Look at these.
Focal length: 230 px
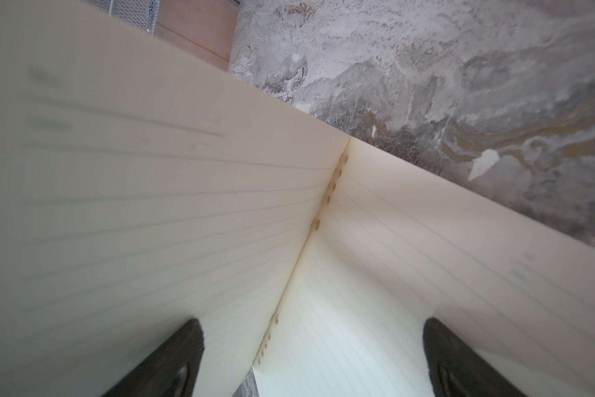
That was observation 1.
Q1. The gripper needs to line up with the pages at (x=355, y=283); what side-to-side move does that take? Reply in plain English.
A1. Measured sideways from the fingers, the position of the pages at (x=355, y=283) is 0.02 m right.

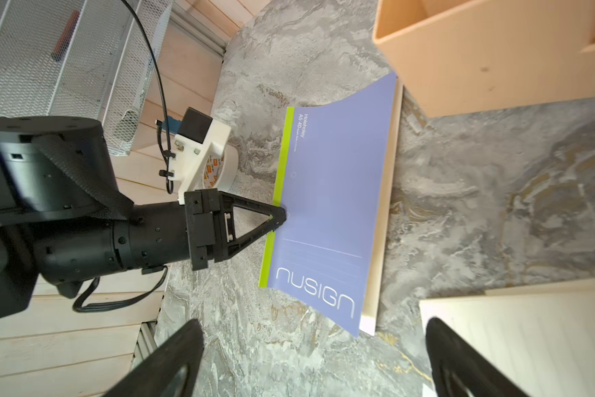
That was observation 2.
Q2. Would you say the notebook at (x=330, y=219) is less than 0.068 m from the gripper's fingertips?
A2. No

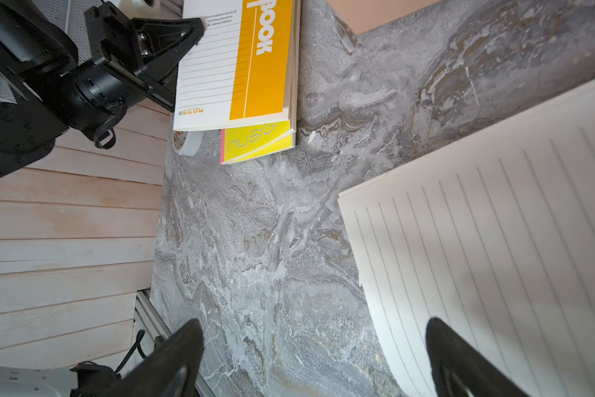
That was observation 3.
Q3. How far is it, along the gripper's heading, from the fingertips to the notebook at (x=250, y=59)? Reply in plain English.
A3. The notebook at (x=250, y=59) lies ahead of the gripper tips, along the gripper axis, by 0.21 m.

